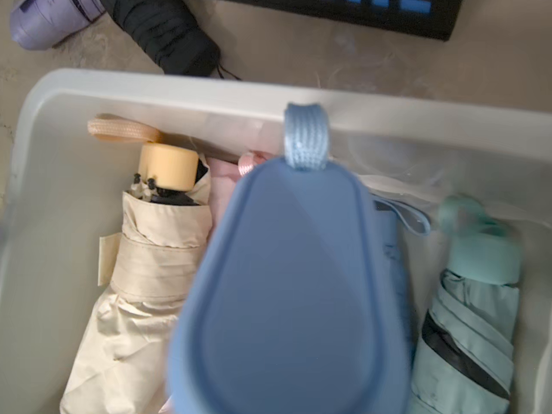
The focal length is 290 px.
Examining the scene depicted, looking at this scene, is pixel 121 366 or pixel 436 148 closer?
pixel 436 148

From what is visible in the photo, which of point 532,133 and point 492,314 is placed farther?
point 492,314

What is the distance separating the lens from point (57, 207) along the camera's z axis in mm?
169

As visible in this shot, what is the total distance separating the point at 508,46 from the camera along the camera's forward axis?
0.635 feet

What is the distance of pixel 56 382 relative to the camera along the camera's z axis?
0.616ft

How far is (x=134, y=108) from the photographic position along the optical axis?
141mm

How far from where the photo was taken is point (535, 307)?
0.156 metres

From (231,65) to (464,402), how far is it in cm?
29.4

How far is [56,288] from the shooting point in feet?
0.580

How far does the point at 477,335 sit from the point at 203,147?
187 millimetres

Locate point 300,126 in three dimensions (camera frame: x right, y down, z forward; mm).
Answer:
(8, -23, 89)

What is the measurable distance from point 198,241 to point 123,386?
82 millimetres

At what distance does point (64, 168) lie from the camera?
167mm

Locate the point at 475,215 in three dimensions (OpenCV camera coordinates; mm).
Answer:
(107, 4, 150)

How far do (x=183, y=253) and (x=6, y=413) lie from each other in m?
0.123

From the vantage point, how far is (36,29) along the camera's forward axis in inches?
13.46

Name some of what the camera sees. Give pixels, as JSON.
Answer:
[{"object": "blue umbrella", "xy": [290, 301]}]

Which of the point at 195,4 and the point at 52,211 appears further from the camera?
the point at 195,4
